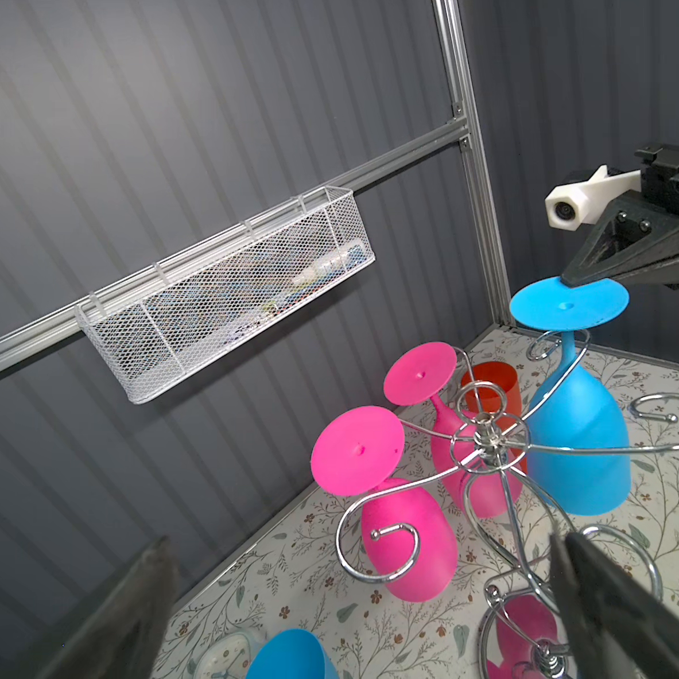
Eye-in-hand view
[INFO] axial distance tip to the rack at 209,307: 39 cm
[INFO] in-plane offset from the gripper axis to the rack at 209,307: left: 19 cm, down: 10 cm
